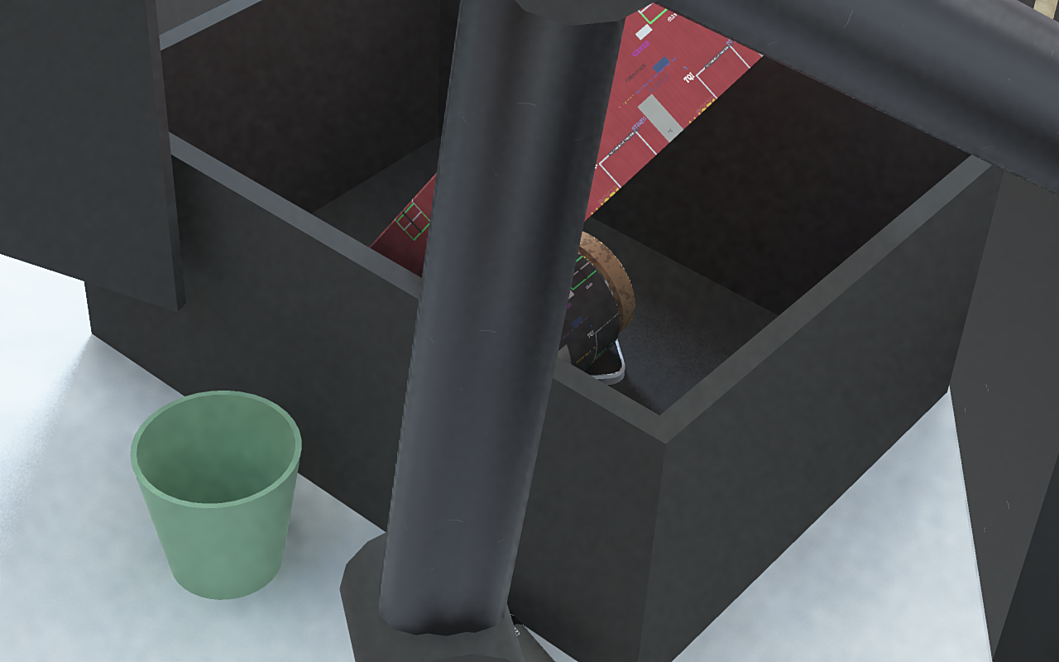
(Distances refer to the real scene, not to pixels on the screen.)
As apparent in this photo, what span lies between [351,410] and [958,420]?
1220mm

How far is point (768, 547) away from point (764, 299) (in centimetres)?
21.4

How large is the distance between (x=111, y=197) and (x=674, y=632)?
350mm

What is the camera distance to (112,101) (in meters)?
0.86

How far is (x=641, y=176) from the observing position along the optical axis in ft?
3.68

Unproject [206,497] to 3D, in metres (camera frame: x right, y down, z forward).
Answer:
(-0.167, 0.086, 0.946)

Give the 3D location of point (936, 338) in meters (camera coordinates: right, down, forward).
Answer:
(0.222, 0.004, 0.998)

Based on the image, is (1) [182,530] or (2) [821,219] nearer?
(1) [182,530]

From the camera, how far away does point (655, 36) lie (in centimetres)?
85.7

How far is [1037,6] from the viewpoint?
2.42 meters

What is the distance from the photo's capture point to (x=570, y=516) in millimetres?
841

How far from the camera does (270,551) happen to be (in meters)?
0.91

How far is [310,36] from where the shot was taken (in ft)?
3.55

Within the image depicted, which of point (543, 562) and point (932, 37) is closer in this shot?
point (932, 37)

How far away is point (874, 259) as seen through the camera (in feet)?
2.87

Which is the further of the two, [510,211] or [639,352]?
[639,352]

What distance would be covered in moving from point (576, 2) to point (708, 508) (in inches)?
16.62
